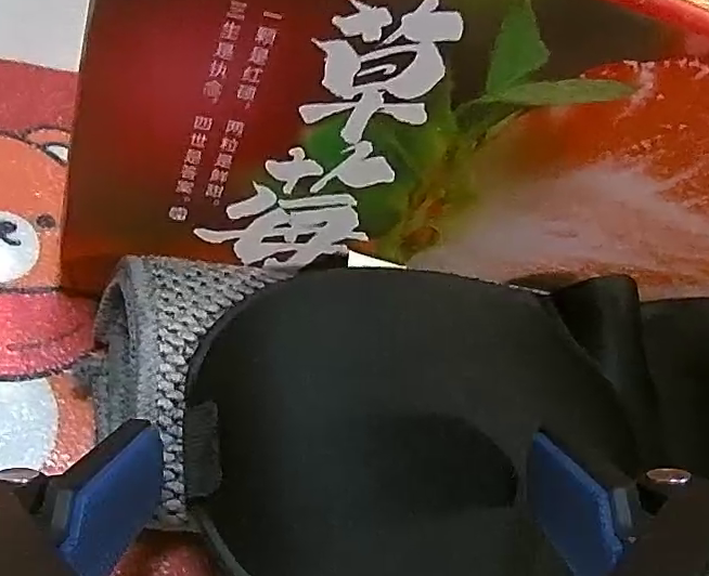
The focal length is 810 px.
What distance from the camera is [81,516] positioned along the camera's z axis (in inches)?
3.98

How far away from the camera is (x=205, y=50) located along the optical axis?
0.494ft

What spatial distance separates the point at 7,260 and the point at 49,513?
5.05 inches

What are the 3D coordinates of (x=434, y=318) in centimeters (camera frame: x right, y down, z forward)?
(1.8, 0.7, 17.8)

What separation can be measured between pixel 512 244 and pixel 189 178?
3.29 inches

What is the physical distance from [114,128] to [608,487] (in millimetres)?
120

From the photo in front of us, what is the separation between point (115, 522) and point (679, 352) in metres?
0.150

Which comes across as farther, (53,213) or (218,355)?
(53,213)

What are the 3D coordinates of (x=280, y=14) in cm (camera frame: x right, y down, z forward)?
(-1.4, -5.2, 14.6)

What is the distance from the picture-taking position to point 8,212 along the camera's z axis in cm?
21.6

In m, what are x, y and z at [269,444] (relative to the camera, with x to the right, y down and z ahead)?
(-0.017, 0.031, 0.157)

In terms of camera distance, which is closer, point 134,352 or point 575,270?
point 134,352

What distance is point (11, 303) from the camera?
19.9cm

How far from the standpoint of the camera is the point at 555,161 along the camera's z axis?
18.3 centimetres

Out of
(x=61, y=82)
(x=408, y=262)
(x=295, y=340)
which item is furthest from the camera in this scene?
(x=61, y=82)

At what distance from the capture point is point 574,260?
21.3 centimetres

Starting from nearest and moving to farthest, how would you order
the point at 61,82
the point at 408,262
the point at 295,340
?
the point at 295,340, the point at 408,262, the point at 61,82

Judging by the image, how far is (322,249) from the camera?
0.201m

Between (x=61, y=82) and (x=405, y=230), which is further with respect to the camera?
(x=61, y=82)

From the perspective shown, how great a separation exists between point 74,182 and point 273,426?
72mm

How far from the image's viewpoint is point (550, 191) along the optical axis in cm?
19.1

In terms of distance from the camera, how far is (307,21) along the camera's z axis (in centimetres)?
14.8

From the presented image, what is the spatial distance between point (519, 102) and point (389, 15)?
37 mm
